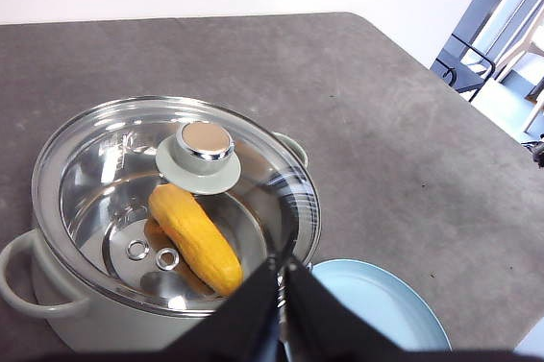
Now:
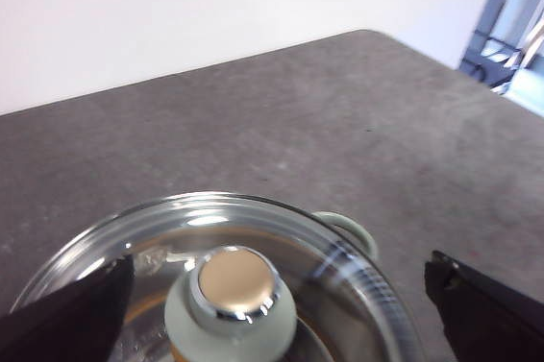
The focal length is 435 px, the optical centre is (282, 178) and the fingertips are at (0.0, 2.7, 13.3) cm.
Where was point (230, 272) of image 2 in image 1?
[203, 135]
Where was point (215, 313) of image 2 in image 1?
[191, 152]
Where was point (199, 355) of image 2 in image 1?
[175, 177]
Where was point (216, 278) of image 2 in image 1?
[194, 136]
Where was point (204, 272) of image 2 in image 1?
[186, 129]
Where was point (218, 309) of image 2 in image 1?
[193, 150]
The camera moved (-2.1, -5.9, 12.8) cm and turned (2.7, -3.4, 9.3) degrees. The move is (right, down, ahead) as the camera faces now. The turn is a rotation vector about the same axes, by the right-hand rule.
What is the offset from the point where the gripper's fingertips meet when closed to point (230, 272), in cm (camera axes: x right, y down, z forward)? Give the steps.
In image 1: (203, 135)
Lens distortion: small
Corrected for the turn = (203, 135) rotated by (-2.7, 3.4, -9.3) degrees = (225, 167)
Shift in y = 167 - 272 = -105 px
Pixels from centre = 167 - 178 = -11 px
Depth = (focal length * move down - pixels from centre * move ahead) / shift = (435 * (-5.9) - (-11) * 12.8) / (-105) = (-2566.5 - (-140.8)) / (-105) = -2425.7 / (-105) = 23.1 cm
Right of the camera = (x - centre x) * depth / focal length = (230 - 282) * 23.1 / 435 = -2.8 cm
Down from the camera = (y - centre y) * depth / focal length = (272 - 178) * 23.1 / 435 = 5.0 cm
From the fingertips = (right, down, depth) - fingertips = (-2.8, 5.0, 23.1) - (0.0, 2.7, 13.3) = (-2.8, 2.3, 9.8) cm
Would the fingertips close on that exact spot? no
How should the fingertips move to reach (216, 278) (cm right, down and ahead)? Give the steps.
In image 1: (194, 136)
Lens distortion: small
Corrected for the turn = (194, 136) rotated by (-2.7, 3.4, -9.3) degrees = (217, 169)
Shift in y = 169 - 278 = -109 px
Pixels from centre = 169 - 178 = -9 px
Depth = (focal length * move down - pixels from centre * move ahead) / shift = (435 * (-5.9) - (-9) * 12.8) / (-109) = (-2566.5 - (-115.2)) / (-109) = -2451.3 / (-109) = 22.5 cm
Right of the camera = (x - centre x) * depth / focal length = (216 - 282) * 22.5 / 435 = -3.4 cm
Down from the camera = (y - centre y) * depth / focal length = (278 - 178) * 22.5 / 435 = 5.2 cm
From the fingertips = (right, down, depth) - fingertips = (-3.4, 5.2, 22.5) - (0.0, 2.7, 13.3) = (-3.4, 2.5, 9.2) cm
Would the fingertips close on that exact spot? no
